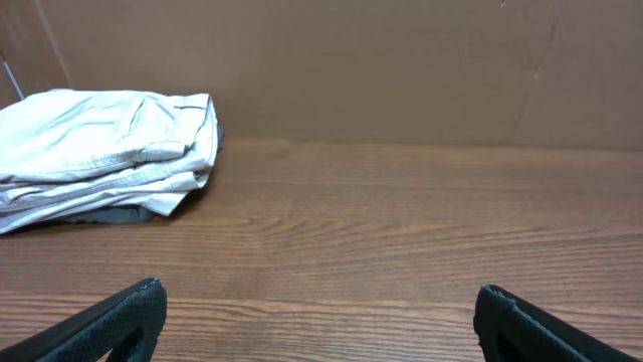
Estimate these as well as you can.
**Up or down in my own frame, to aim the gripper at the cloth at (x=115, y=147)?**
down

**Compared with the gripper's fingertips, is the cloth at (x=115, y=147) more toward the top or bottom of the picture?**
Top

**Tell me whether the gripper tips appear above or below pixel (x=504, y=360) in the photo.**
Above

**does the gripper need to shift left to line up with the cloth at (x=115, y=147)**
Yep

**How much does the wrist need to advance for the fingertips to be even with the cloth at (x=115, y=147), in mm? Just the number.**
293

